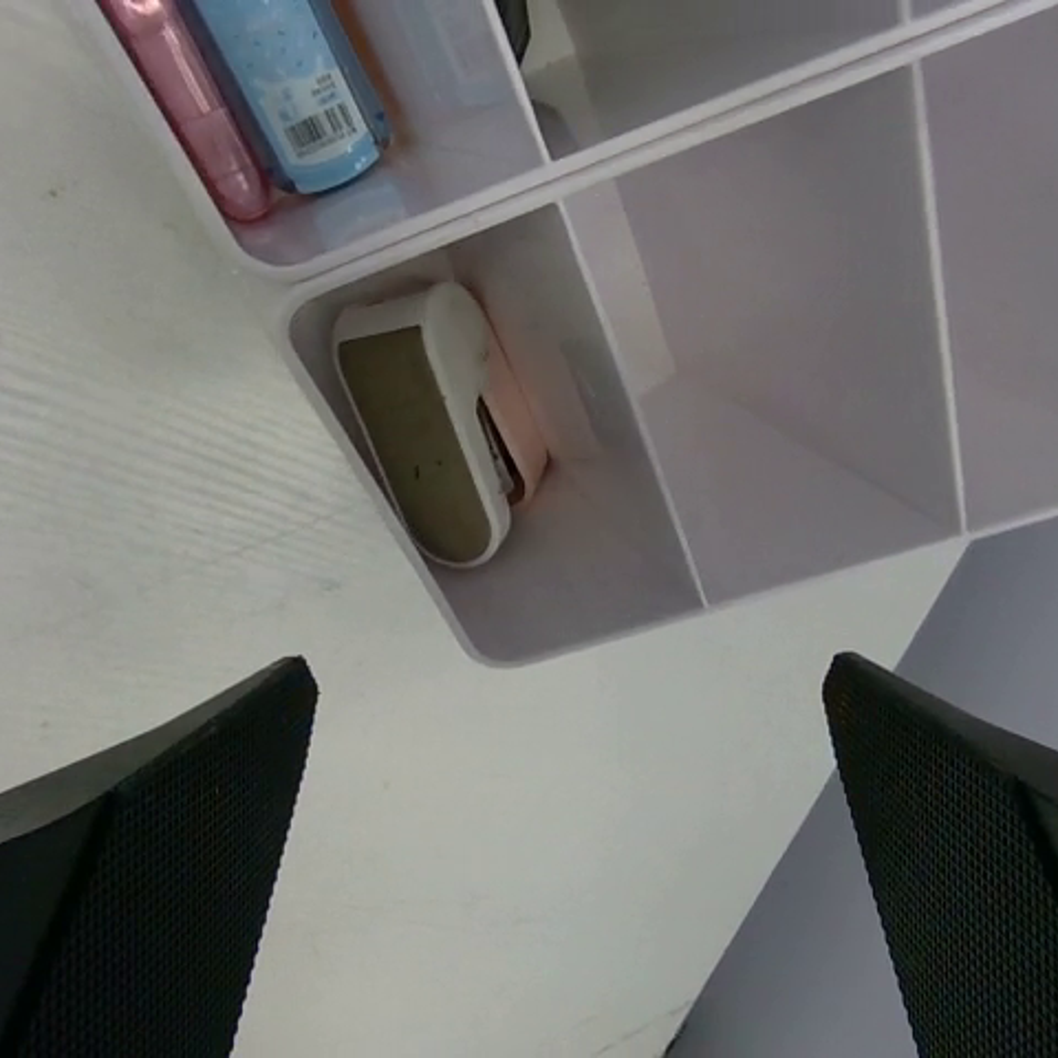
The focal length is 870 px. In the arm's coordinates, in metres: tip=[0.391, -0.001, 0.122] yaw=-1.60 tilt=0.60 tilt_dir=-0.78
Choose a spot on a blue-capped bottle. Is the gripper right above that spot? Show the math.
Blue-capped bottle: pixel (292, 76)
Going straight down, the gripper lands at: (450, 505)
Gap right in the picture ≈ -0.024 m
Gap up in the picture ≈ 0.090 m
Picture right, in the arm's axes = (cos(yaw), sin(yaw)) = (cos(-1.60), sin(-1.60)) = (-0.029, -1.000)
Picture up, in the arm's axes = (-sin(yaw), cos(yaw)) = (1.000, -0.029)
Move = gap right × picture right + gap up × picture up = -0.024 × (-0.029, -1.000) + 0.090 × (1.000, -0.029) = (0.091, 0.021) m
Goal = tip + move = (0.391, -0.001) + (0.091, 0.021) = (0.482, 0.020) m
Length of the move = √(0.091² + 0.021²) = 0.093 m
Lined up (within 0.02 m)? 0.093 ≥ 0.02, so no
